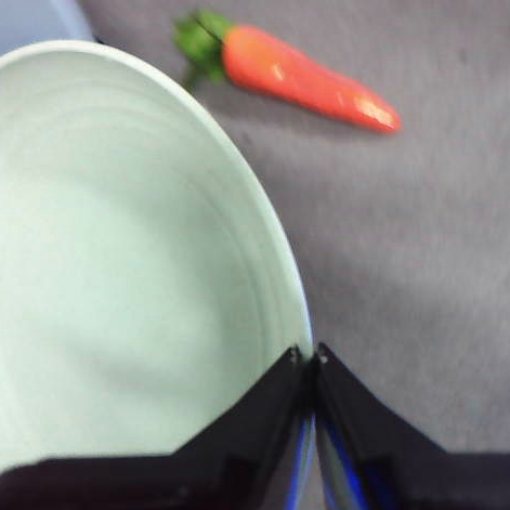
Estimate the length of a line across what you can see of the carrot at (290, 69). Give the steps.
True span ≈ 14.8 cm
Edge pixels: (175, 42), (366, 88)
Span in pixels = √((366 - 175)² + (88 - 42)²) = 196 px
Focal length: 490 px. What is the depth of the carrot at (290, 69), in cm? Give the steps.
Distance from the camera = focal length × true span / span in pixels = 490 × 14.8 / 196 = 37.0 cm
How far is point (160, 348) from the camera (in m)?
0.169
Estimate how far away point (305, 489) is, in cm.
30.6
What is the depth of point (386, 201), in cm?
33.3
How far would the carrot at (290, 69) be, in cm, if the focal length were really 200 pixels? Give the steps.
Distance from the camera = focal length × true span / span in pixels = 200 × 14.8 / 196 = 15.1 cm
